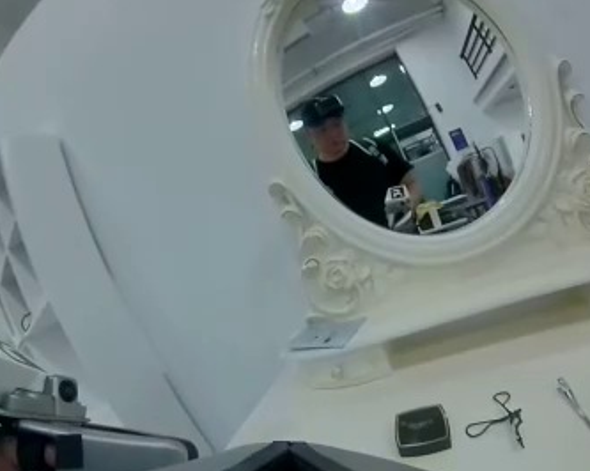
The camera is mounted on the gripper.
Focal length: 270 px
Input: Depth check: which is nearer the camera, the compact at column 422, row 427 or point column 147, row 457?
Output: Point column 147, row 457 is in front.
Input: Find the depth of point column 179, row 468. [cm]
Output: It's 6.4cm away.
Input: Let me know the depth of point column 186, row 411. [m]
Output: It's 0.843m away.
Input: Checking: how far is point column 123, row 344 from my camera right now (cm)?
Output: About 78.3cm from the camera.
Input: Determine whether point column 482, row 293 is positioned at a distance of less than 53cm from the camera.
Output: yes
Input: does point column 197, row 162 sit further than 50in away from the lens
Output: no
